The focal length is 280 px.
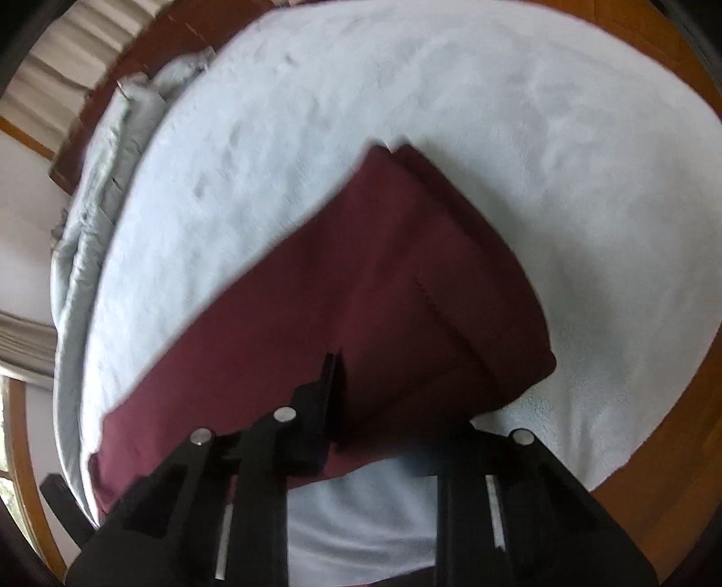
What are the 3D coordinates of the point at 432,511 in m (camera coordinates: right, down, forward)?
(0.034, 0.103, 0.102)

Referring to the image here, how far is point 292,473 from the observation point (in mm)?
63

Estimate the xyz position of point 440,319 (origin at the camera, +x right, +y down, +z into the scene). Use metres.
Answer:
(0.029, 0.008, 0.101)

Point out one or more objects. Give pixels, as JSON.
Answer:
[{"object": "pants", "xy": [361, 307]}, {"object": "quilt", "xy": [94, 198]}, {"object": "pleated curtain", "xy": [76, 49]}]

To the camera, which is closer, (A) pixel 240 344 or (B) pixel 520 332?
(B) pixel 520 332

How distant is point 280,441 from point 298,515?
0.099 metres

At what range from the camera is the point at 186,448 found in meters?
0.060

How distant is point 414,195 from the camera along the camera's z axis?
121mm

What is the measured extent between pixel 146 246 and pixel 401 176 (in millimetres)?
445

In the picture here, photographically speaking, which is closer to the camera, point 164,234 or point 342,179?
point 342,179

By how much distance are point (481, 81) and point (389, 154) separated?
0.330ft

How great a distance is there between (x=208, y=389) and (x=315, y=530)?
11.5 cm

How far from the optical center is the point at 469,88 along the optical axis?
0.142 m

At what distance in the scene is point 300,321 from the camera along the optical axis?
14.2 centimetres

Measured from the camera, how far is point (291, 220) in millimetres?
166

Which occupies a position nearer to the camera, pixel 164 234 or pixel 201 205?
pixel 201 205

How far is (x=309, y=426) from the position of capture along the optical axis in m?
0.075

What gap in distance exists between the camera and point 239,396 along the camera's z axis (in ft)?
0.485
